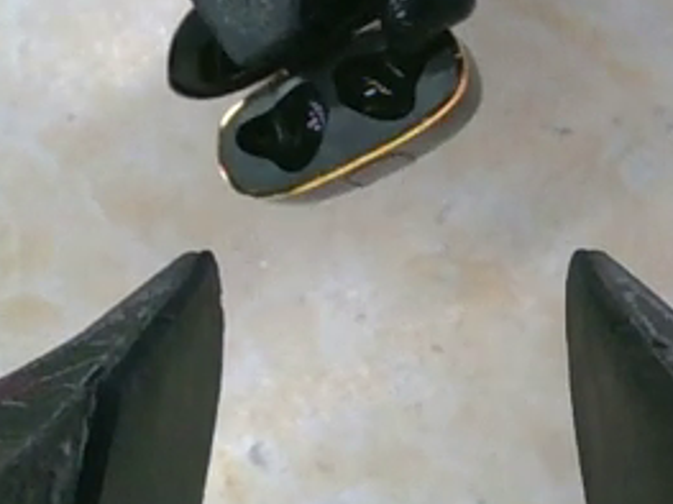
what depth is the spot at pixel <633, 477> at
Reply in plain English.
About 108 millimeters from the camera.
Check which of the spot at pixel <505, 19> and the spot at pixel <37, 379> is farther from the camera. Reply in plain English.
It would be the spot at pixel <505, 19>.
the depth at the spot at pixel <272, 456>? Reply in plain English.
Approximately 400 millimeters.
Tell me the distance between the camera and the spot at pixel <403, 264>. Reply in plain English.
Approximately 400 millimeters.
Determine whether the spot at pixel <11, 55> is positioned at a distance of less than 200 millimeters from the camera.
No.
From the camera, how far is the spot at pixel <500, 70>? Reply in plain English.
I'd say 401 millimeters.
how far is the spot at pixel <272, 456> from the spot at pixel <633, 477> in real life
Reply in plain English.
I get 301 millimeters.
Find the distance between the spot at pixel <11, 55> and the spot at pixel <500, 70>. Reply in plain English.
Around 189 millimeters.
